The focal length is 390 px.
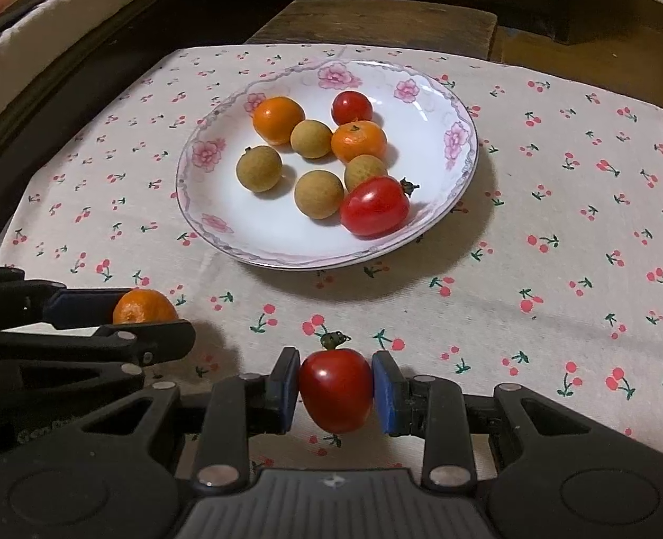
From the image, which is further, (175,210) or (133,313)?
(175,210)

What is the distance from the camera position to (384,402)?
0.11 meters

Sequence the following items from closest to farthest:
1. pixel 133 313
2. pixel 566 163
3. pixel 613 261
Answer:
pixel 133 313, pixel 613 261, pixel 566 163

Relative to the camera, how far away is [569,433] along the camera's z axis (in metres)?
0.07

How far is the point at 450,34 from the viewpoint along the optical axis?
35.6 centimetres

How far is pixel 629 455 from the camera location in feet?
0.17

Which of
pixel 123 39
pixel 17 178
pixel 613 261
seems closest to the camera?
pixel 613 261

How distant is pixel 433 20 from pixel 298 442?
17.31 inches

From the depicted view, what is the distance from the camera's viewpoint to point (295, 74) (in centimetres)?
27.9

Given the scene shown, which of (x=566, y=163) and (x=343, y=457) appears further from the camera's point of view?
(x=566, y=163)

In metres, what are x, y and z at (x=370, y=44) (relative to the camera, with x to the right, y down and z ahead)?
(0.041, -0.234, 0.362)

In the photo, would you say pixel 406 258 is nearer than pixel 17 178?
Yes

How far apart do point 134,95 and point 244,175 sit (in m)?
0.25

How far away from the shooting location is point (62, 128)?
330 millimetres

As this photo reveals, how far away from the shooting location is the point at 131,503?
45 mm

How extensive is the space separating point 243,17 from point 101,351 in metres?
0.61

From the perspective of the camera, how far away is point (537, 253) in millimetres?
202

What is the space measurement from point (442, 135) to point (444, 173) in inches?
1.40

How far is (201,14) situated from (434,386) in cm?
57.5

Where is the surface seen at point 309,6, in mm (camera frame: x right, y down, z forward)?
(-30, -354, 445)

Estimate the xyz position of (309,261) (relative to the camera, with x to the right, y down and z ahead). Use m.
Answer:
(-0.011, -0.004, 0.188)

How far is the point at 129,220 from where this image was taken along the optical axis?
26.5cm

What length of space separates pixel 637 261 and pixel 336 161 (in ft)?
0.67
